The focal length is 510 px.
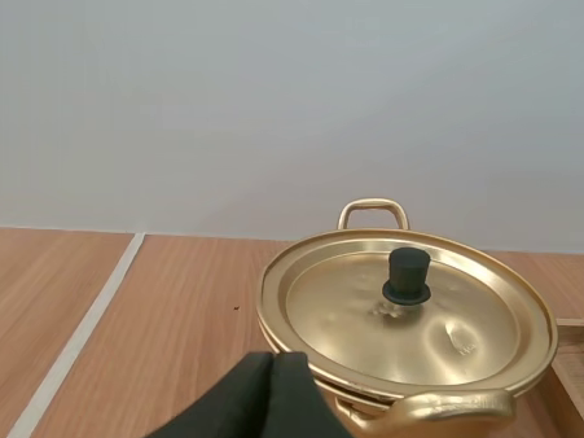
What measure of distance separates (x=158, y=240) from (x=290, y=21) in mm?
231

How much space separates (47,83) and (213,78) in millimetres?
138

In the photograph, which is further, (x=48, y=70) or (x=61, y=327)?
(x=48, y=70)

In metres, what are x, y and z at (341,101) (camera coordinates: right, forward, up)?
(0.043, 0.434, 0.100)

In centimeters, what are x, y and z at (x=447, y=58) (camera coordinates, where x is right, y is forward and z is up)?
(12.9, 41.5, 13.2)

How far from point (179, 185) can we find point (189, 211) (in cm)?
2.7

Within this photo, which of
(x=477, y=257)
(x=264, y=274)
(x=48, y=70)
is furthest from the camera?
(x=48, y=70)

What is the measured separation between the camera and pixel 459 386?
21.7cm

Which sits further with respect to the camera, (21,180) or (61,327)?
(21,180)

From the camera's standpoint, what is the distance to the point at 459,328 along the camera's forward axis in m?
0.258

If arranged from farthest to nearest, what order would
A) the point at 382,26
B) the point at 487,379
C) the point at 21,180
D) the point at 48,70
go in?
the point at 21,180 > the point at 48,70 > the point at 382,26 > the point at 487,379

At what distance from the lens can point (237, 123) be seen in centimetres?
44.7

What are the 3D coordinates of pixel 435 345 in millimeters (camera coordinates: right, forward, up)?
(72, 246, -64)

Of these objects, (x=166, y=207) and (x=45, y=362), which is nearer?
(x=45, y=362)

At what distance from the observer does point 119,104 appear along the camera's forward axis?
44.4 cm

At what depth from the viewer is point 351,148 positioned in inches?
17.82

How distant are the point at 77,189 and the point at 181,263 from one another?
124 millimetres

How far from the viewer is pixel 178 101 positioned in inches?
17.36

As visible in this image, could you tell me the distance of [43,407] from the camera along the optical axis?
11.70 inches

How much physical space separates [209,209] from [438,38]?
252 millimetres

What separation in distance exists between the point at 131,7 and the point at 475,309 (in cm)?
34.1

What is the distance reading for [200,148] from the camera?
459mm

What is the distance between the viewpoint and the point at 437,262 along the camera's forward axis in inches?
13.20
